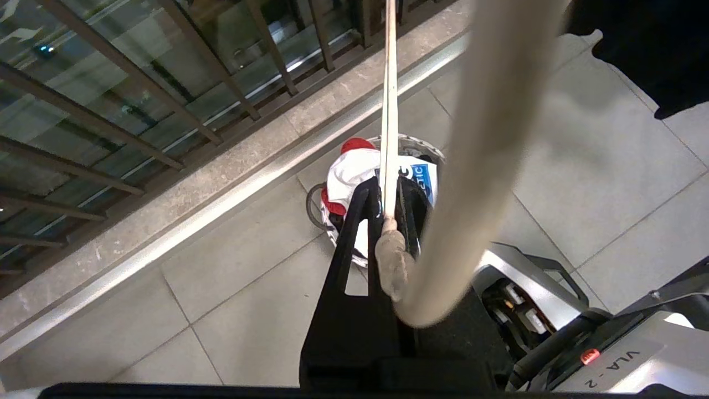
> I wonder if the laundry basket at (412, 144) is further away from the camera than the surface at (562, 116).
No
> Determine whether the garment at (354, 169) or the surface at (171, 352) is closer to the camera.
The garment at (354, 169) is in front.
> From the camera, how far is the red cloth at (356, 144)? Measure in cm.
The camera is 95.7 centimetres from the red cloth at (356, 144).
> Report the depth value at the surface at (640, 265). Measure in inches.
48.3 inches.
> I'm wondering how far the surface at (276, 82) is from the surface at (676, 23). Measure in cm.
Straight line: 90.7 centimetres.
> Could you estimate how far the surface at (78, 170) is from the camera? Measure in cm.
About 83.7 centimetres from the camera.
